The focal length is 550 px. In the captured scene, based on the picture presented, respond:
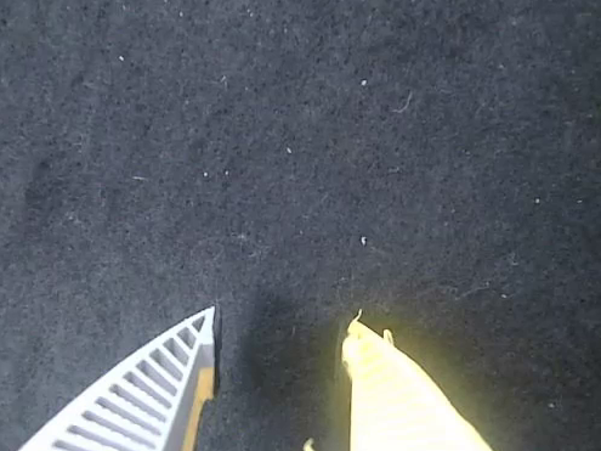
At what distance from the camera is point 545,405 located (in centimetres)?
13.1

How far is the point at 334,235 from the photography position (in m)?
0.14

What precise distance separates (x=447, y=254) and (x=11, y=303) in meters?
0.11

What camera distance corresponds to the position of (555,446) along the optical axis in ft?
0.43

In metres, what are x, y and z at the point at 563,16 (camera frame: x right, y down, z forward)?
(0.063, -0.050, 0.139)

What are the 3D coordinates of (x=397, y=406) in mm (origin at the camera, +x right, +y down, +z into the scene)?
(17, 31, 95)

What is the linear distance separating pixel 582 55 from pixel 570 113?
1.4cm

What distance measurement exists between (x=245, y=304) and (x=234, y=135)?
43 millimetres

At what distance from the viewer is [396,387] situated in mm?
101

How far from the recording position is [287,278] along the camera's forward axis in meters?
0.14

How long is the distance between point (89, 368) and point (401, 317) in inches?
3.18

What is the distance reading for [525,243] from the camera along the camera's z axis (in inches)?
5.31

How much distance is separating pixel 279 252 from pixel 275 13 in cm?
6.1

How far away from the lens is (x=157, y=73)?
5.73 inches

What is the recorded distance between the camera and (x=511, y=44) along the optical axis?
13.9 cm

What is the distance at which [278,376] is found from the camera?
0.448 ft

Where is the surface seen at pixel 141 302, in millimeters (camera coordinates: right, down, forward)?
(-41, 20, 141)
